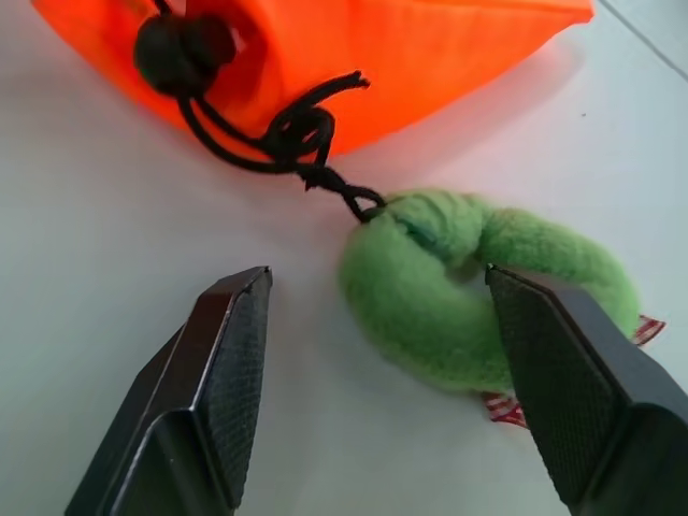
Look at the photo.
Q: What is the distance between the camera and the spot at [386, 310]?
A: 4 inches
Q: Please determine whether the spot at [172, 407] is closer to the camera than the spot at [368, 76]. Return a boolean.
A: True
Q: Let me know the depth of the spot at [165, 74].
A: 4 inches
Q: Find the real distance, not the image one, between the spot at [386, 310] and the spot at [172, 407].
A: 2 inches
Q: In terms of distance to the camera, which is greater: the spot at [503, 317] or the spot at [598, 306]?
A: The spot at [503, 317]
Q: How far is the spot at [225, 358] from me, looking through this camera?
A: 3 inches
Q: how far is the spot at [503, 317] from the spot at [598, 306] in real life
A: 1 inch
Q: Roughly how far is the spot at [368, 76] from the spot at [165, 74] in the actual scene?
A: 2 inches
